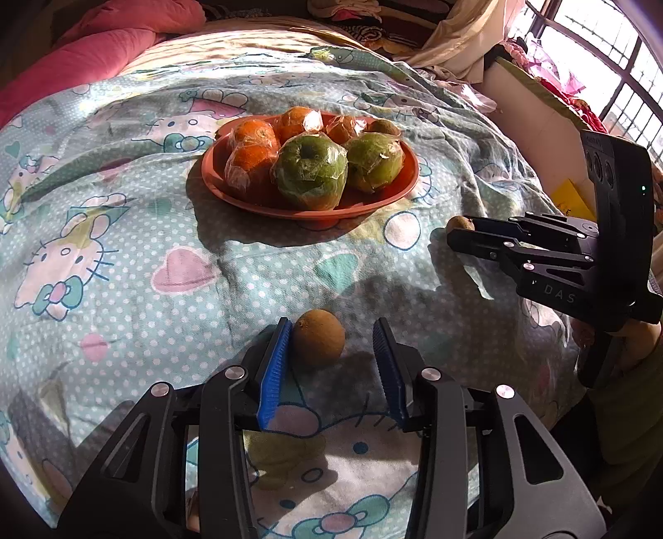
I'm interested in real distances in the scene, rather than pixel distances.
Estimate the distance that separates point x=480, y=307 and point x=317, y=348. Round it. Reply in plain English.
Close to 0.11m.
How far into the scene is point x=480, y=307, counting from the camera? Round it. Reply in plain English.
0.15m.
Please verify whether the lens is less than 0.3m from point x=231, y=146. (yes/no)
yes
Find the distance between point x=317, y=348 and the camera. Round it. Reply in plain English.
Its depth is about 0.11m.
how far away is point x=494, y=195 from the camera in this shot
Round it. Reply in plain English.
0.22m from the camera.
